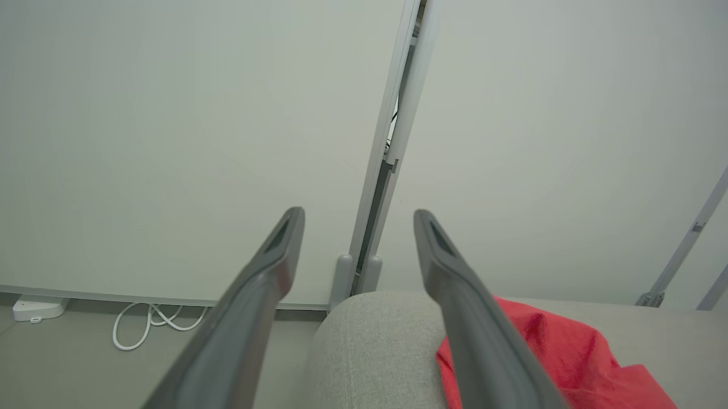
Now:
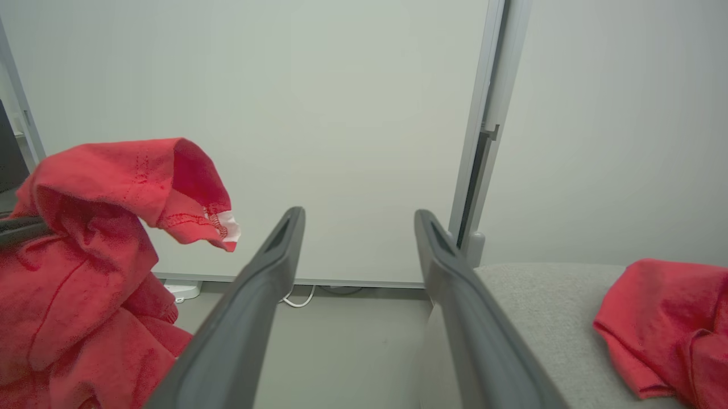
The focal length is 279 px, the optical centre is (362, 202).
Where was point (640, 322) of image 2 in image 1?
hidden
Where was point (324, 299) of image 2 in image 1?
hidden
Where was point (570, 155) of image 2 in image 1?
[457, 193]
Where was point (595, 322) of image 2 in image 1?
[437, 353]
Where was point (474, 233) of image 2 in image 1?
[373, 257]
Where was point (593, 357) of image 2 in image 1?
[430, 387]
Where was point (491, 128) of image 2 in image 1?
[391, 162]
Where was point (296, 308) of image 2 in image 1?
[181, 331]
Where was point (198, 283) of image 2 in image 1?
[63, 300]
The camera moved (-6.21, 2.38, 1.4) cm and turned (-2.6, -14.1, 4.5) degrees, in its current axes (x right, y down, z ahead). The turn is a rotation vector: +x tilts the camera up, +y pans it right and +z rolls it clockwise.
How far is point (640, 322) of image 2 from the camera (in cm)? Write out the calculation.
In image 1: hidden, so can't triangulate
Depth ≈ 23.0 cm
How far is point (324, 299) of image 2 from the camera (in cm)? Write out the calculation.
In image 1: hidden, so can't triangulate
Depth ≈ 78.7 cm
